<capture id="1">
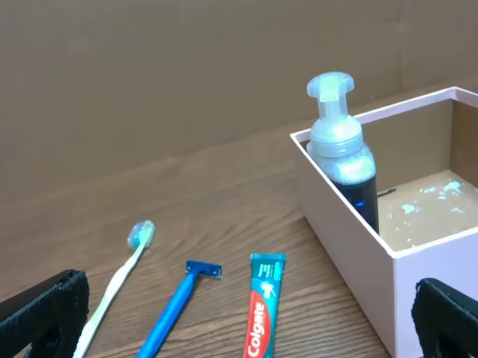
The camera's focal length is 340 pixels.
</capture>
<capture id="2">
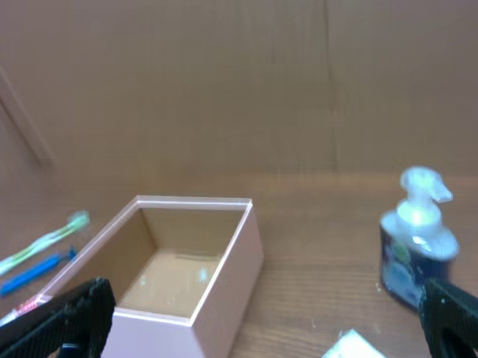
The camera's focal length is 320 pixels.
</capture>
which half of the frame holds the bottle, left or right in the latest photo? right
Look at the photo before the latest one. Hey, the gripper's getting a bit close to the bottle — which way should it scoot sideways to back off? left
